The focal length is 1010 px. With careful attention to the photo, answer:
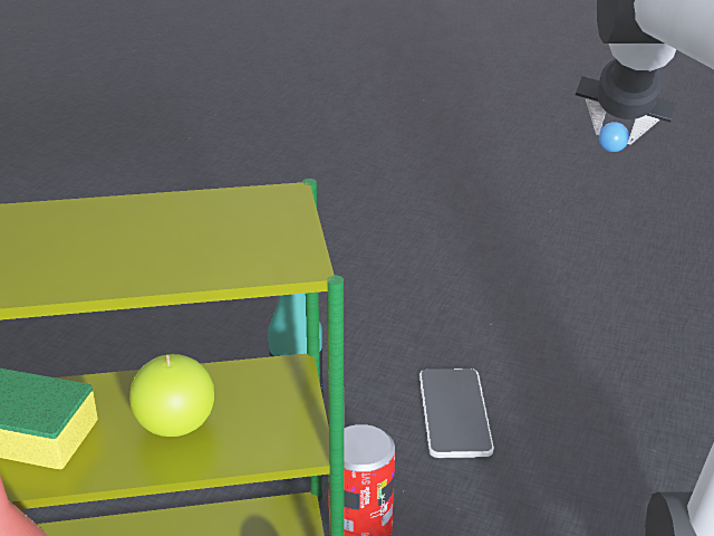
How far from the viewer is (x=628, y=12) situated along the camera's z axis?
36.32 inches

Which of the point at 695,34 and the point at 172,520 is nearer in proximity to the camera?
the point at 695,34

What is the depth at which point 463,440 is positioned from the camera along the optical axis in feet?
3.806

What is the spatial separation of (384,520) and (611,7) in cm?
54.7

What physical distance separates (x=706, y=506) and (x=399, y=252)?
80.9 centimetres

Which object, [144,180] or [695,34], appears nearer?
[695,34]

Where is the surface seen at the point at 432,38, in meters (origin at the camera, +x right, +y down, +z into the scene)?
(0.172, -0.523, 2.292)

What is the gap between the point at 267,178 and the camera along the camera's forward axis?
1.717m

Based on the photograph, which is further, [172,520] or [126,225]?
[172,520]

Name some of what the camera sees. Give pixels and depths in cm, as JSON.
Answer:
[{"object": "phone", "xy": [455, 413], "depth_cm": 119.9}, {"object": "can", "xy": [367, 481], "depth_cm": 97.2}, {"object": "sponge", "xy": [25, 415], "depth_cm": 84.6}, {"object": "ball", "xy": [614, 136], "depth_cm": 115.6}]

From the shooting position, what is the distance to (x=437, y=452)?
3.752ft

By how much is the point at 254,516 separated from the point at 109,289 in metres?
0.408

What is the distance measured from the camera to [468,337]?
134.0cm

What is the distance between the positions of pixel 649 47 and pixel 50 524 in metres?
0.775

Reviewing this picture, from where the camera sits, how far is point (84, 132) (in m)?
1.864

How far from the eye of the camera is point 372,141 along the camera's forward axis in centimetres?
184.0

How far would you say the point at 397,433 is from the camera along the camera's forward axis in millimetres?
1181

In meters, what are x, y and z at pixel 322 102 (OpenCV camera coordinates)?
(-0.067, -0.327, 1.987)
